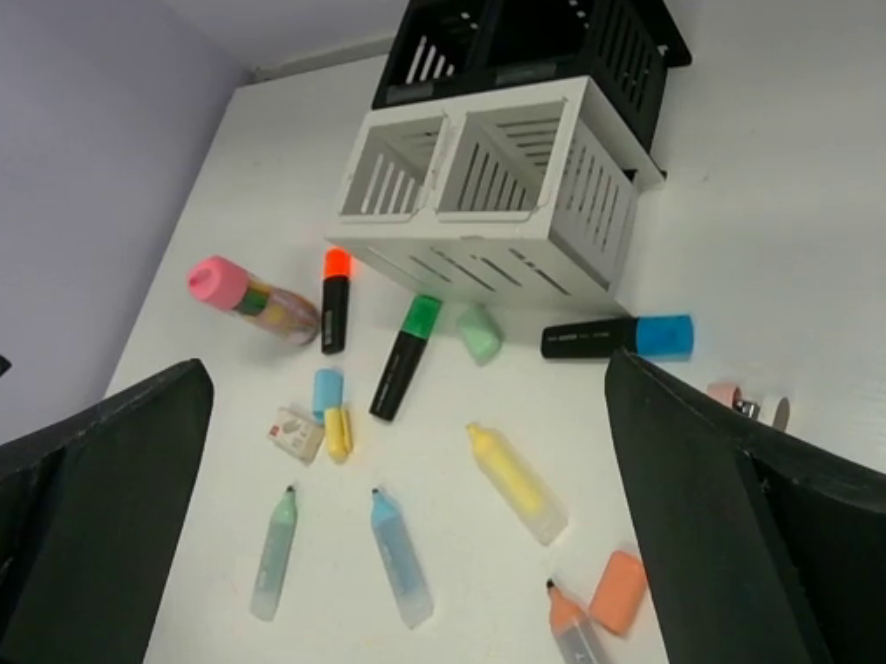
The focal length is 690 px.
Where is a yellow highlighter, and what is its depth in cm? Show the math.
Position in the image: (512, 483)
Endpoints: (471, 423), (558, 534)
Span in the image = √((558 - 471)² + (534 - 423)²) = 141 px
Actual span ≈ 10.0 cm
Depth = focal length · actual span / span in the image = 690 · 10.0 / 141 = 48.9 cm
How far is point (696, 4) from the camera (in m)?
0.546
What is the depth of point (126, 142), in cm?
88.2
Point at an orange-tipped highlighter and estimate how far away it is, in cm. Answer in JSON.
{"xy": [579, 642], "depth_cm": 39.6}
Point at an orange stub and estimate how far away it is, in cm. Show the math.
Position in the image: (622, 591)
Endpoints: (599, 584), (641, 601)
Span in the image = √((641 - 599)² + (601 - 584)²) = 45 px
Actual span ≈ 2.4 cm
Depth = focal length · actual span / span in the image = 690 · 2.4 / 45 = 36.8 cm
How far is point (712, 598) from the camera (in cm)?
9.4
